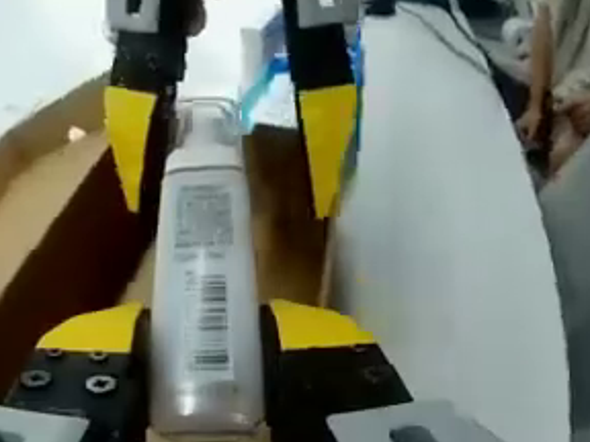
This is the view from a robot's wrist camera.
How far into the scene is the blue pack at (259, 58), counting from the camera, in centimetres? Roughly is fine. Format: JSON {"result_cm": 48}
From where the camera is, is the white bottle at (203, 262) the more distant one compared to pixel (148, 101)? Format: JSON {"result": false}
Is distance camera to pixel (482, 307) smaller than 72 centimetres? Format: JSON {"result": true}
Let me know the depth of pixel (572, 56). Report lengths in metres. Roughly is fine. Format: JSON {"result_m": 0.86}
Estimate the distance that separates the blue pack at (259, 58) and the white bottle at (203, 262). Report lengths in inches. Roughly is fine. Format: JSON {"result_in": 17}
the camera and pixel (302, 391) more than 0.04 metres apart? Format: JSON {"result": true}
